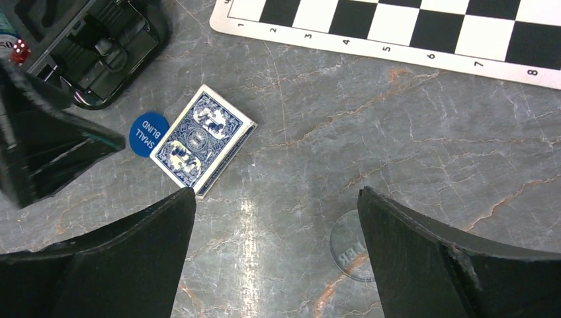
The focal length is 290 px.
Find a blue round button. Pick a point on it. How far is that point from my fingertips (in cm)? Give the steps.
Where the fingertips would meet: pixel (276, 192), depth ≈ 15.0 cm
Blue round button: pixel (151, 126), depth ≈ 30.2 cm
Ahead = object depth - fingertip depth = 30.2 - 15.0 = 15.2 cm
Right of the fingertips ≈ -13.4 cm
Down from the fingertips ≈ -5.2 cm
Total distance = sqrt(ahead^2 + right^2 + down^2) = sqrt(15.2^2 + (-13.4)^2 + (-5.2)^2) = 20.9 cm
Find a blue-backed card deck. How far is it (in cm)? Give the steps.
Location: (193, 152)
Edge pixels: (173, 179), (230, 104)
Size in the image = sqrt((230 - 173)^2 + (179 - 104)^2) = 94 px
Physical size ≈ 8.9 cm
Distance = focal length * physical size / size in the image = 290 * 8.9 / 94 = 27.5 cm
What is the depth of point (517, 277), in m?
0.050
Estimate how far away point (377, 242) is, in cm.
12.0
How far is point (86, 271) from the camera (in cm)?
6.5
